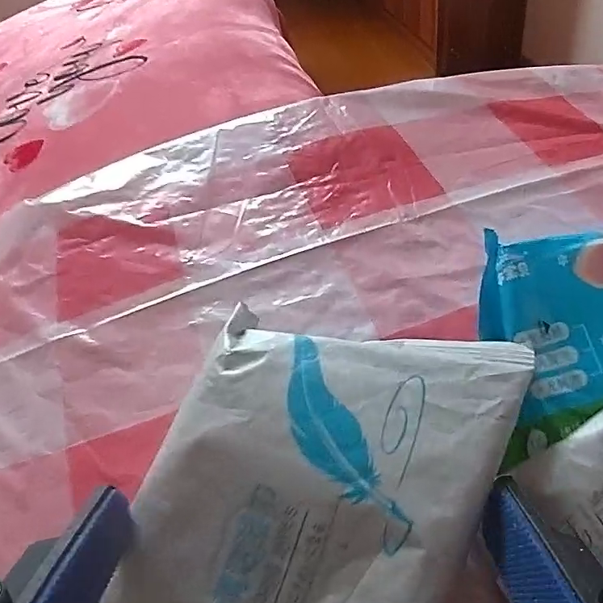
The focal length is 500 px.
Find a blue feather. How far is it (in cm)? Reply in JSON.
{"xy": [326, 420], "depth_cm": 11.2}
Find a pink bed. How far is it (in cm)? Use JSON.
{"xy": [31, 151], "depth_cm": 44.1}
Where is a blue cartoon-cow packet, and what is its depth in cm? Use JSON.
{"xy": [588, 312], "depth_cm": 12.4}
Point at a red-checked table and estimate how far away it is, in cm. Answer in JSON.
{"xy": [353, 167], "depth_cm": 21.0}
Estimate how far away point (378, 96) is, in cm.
24.0
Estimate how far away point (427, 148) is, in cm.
21.2
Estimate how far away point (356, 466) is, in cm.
10.7
